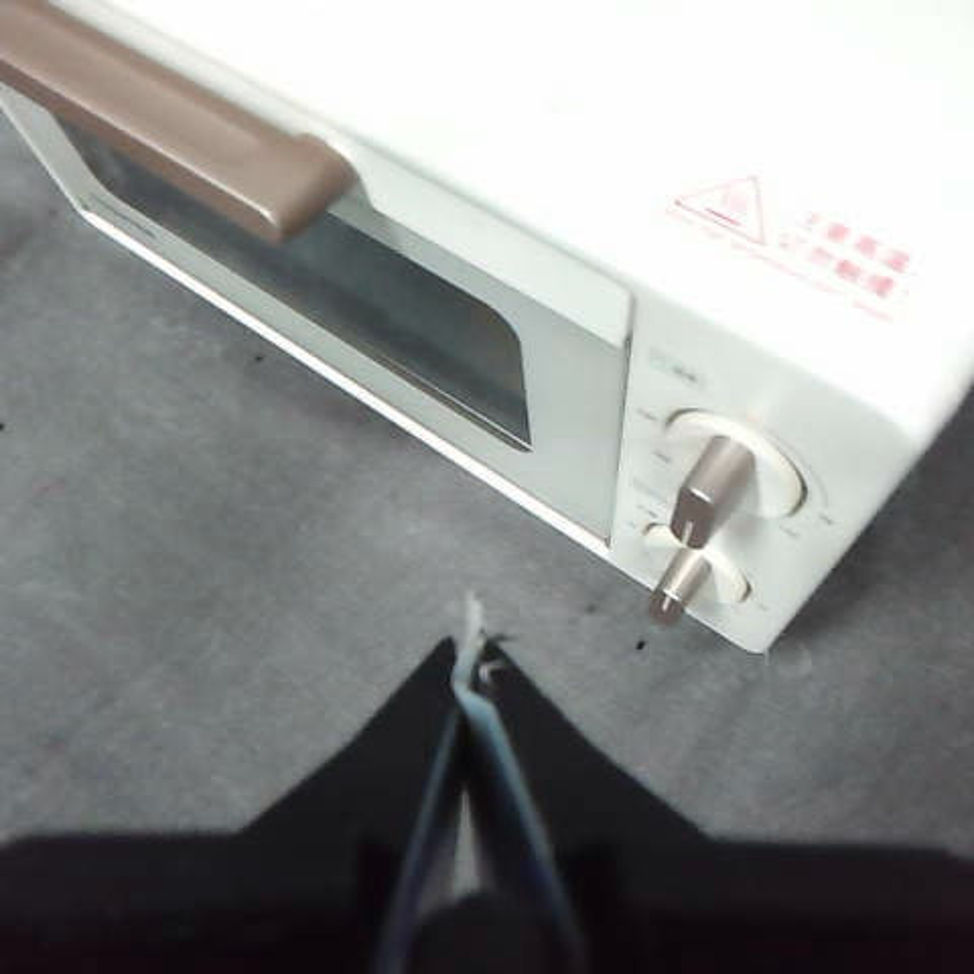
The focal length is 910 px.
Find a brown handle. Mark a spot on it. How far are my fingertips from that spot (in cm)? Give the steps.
Where the fingertips would meet: at (469, 660), depth ≈ 13.4 cm
Brown handle: at (141, 120), depth ≈ 22.5 cm
Ahead = object depth − fingertip depth = 22.5 − 13.4 = 9.1 cm
Right of the fingertips ≈ -8.1 cm
Down from the fingertips ≈ -11.5 cm
Total distance = √(ahead² + right² + down²) = √(9.1² + (-8.1)² + (-11.5)²) = 16.8 cm
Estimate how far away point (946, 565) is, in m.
0.36
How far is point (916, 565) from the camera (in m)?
0.36
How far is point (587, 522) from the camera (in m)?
0.33
